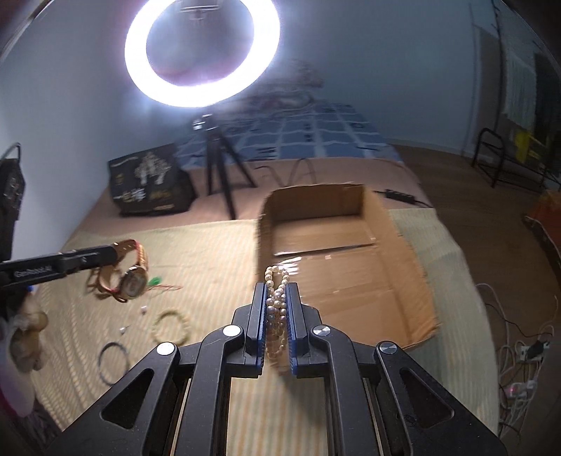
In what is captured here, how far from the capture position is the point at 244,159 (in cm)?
64.7

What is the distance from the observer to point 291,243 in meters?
0.33

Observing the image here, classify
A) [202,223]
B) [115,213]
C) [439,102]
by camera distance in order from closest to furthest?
[202,223]
[115,213]
[439,102]

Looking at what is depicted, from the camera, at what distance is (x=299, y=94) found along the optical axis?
937 mm

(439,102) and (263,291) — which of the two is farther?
(439,102)

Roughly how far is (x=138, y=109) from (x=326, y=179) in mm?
881

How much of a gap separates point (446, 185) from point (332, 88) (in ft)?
3.33

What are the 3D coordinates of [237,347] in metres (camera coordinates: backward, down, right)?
(-0.071, 0.042, -0.014)

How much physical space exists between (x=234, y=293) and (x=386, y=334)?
203 millimetres

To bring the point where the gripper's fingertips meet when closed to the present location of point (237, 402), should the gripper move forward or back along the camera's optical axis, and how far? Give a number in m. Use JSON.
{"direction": "forward", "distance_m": 0.047}

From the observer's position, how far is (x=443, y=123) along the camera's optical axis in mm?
1213

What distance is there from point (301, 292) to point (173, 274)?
0.670 ft

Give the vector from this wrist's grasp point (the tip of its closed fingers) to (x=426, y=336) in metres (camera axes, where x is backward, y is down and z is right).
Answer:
(-0.023, 0.063, 0.143)

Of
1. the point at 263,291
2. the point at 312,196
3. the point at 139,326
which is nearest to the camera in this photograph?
the point at 263,291

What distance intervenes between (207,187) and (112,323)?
0.36 m

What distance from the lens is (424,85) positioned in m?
1.05

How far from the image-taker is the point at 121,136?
25.47 inches

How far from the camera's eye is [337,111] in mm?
1095

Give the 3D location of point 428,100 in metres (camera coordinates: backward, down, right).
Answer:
(-1.125, -1.041, 1.191)

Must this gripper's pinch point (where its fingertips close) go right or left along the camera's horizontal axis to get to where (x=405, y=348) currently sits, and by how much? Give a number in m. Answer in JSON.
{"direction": "right", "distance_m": 0.111}

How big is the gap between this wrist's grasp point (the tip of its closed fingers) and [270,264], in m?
0.15

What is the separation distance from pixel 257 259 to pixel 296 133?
0.71m

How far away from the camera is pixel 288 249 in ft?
1.06

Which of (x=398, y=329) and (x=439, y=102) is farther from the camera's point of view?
(x=439, y=102)

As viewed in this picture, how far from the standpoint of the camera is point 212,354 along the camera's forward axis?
61mm

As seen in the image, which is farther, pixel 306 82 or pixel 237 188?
pixel 306 82

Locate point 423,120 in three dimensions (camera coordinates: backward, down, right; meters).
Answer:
(-1.260, -0.904, 1.182)
